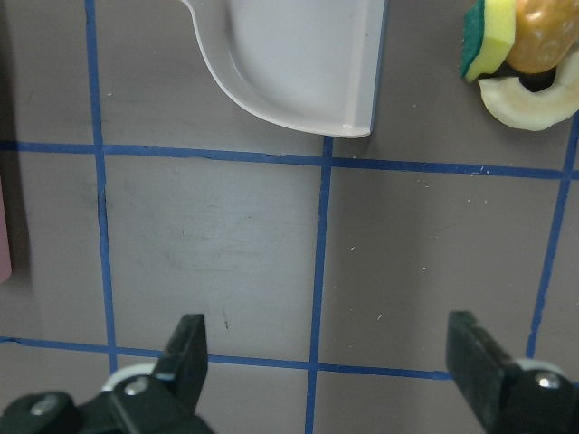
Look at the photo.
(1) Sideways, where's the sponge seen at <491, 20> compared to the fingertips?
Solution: Right by 14.7 centimeters.
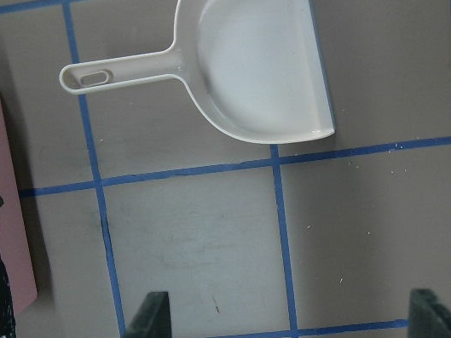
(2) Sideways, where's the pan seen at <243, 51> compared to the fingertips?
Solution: Left by 4.2 centimeters.
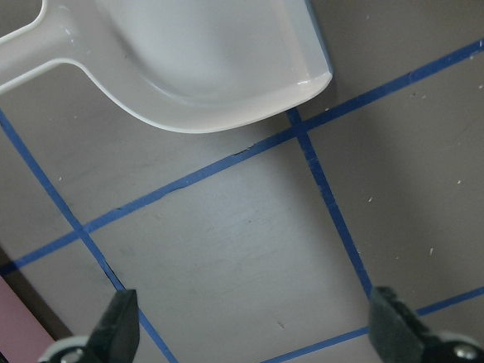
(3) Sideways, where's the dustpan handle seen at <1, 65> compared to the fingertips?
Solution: Left by 16.5 centimeters.
